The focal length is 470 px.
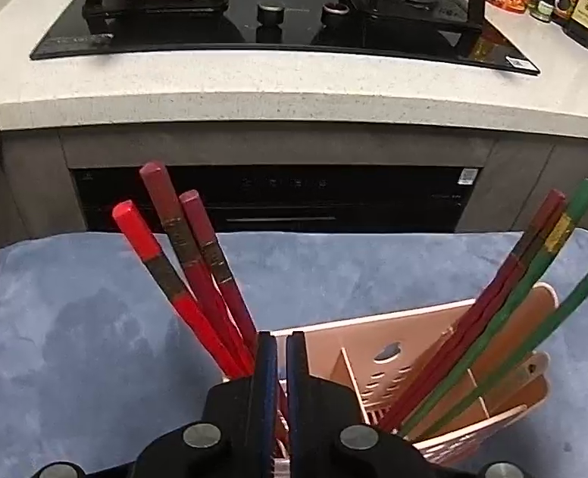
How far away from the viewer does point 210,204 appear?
0.652 metres

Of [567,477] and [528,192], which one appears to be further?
[528,192]

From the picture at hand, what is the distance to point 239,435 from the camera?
8.6 centimetres

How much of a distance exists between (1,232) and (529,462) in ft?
2.117

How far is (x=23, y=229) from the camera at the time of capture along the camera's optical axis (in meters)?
0.609

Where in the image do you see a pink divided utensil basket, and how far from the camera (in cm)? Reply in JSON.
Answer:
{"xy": [354, 335], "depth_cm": 22.8}

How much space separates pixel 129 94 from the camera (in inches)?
19.06

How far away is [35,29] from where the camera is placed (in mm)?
591

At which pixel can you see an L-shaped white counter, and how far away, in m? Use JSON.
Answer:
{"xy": [202, 80], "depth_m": 0.510}

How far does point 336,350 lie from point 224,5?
60.4 cm

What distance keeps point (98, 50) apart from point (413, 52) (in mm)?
434

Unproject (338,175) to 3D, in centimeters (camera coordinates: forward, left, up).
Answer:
(64.0, -6.2, 8.8)

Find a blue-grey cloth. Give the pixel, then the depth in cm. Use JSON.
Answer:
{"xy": [98, 337], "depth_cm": 34.7}

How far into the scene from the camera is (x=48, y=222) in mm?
631

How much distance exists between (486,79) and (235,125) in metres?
0.361

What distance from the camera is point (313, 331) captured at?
21.6 cm

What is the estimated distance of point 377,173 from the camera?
2.118 ft

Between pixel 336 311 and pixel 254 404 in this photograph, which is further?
pixel 336 311

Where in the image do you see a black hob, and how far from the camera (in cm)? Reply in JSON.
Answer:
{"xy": [279, 27], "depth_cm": 61.8}

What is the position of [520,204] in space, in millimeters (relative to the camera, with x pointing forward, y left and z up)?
(736, -390, 56)

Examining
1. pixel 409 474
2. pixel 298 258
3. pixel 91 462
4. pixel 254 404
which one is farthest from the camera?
pixel 298 258
